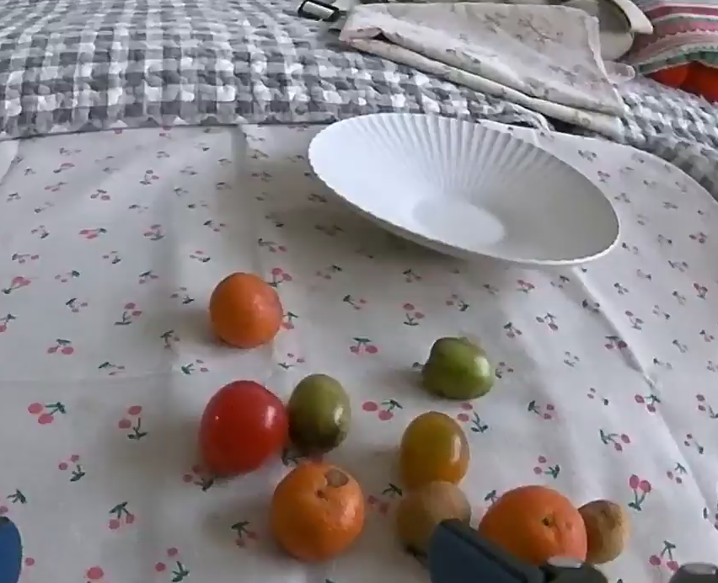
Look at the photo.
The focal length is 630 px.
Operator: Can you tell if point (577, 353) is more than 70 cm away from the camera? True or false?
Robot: false
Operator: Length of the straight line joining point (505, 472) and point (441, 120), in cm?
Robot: They're about 32.0 cm apart.
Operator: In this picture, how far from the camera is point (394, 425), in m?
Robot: It's about 0.277 m away.
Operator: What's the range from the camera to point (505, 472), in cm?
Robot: Roughly 26.5 cm from the viewpoint.
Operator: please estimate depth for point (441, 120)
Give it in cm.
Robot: The depth is 50.0 cm.
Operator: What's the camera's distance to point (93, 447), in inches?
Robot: It's about 9.5 in away.
